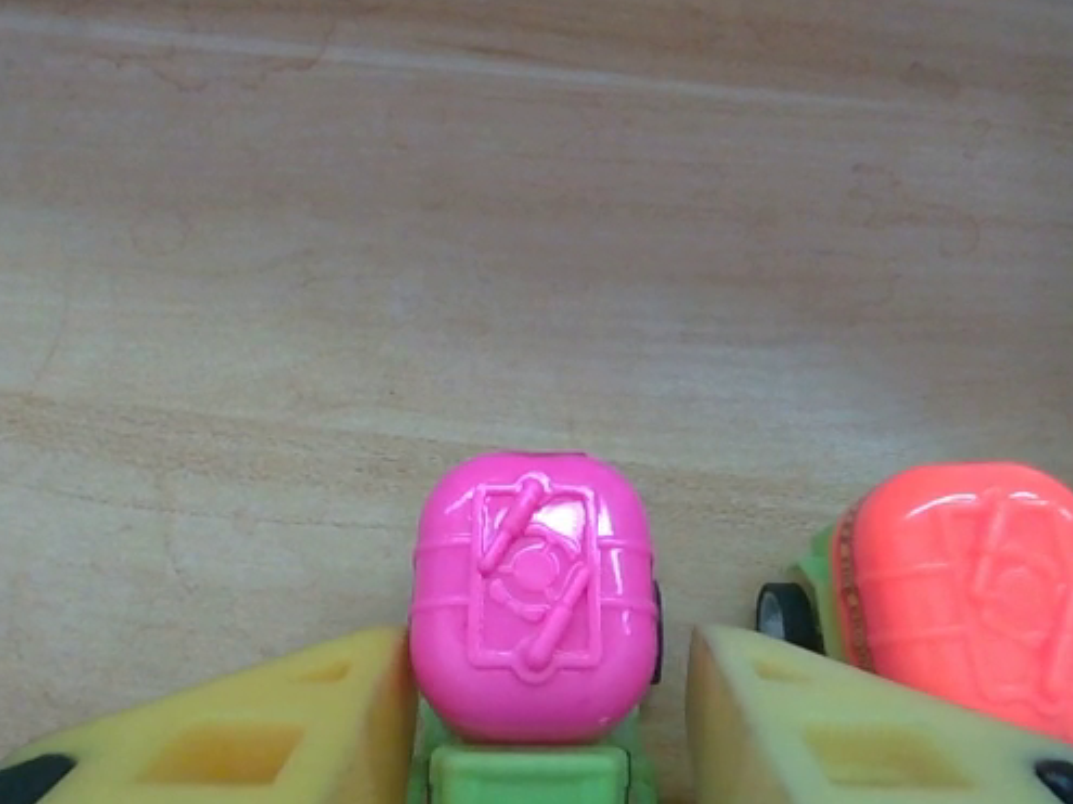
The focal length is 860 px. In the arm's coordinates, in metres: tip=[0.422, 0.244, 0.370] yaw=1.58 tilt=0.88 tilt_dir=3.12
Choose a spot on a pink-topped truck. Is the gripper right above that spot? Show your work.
Pink-topped truck: pixel (534, 603)
Going straight down, the gripper lands at: (554, 666)
Gap right in the picture ≈ -0.003 m
Gap up in the picture ≈ 0.005 m
Picture right, in the arm's axes = (cos(yaw), sin(yaw)) = (cos(1.58), sin(1.58)) = (-0.009, 1.000)
Picture up, in the arm's axes = (-sin(yaw), cos(yaw)) = (-1.000, -0.009)
Move = gap right · picture right + gap up · picture up = -0.003 · (-0.009, 1.000) + 0.005 · (-1.000, -0.009) = (-0.005, -0.003) m
Target = tip + move = (0.422, 0.244) + (-0.005, -0.003) = (0.417, 0.241) m
Distance to move = √((-0.005)² + (-0.003)²) = 0.006 m
Lined up (within 0.02 m)? 0.006 < 0.02, so yes
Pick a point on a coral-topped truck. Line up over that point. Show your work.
Coral-topped truck: pixel (983, 603)
Going straight down, the gripper lands at: (554, 666)
Gap right in the picture ≈ 0.041 m
Gap up in the picture ≈ 0.006 m
Picture right, in the arm's axes = (cos(yaw), sin(yaw)) = (cos(1.58), sin(1.58)) = (-0.009, 1.000)
Picture up, in the arm's axes = (-sin(yaw), cos(yaw)) = (-1.000, -0.009)
Move = gap right · picture right + gap up · picture up = 0.041 · (-0.009, 1.000) + 0.006 · (-1.000, -0.009) = (-0.006, 0.041) m
Target = tip + move = (0.422, 0.244) + (-0.006, 0.041) = (0.416, 0.285) m
Distance to move = √((-0.006)² + 0.041²) = 0.041 m
Lined up before the move (within 0.02 m)? 0.041 ≥ 0.02, so no
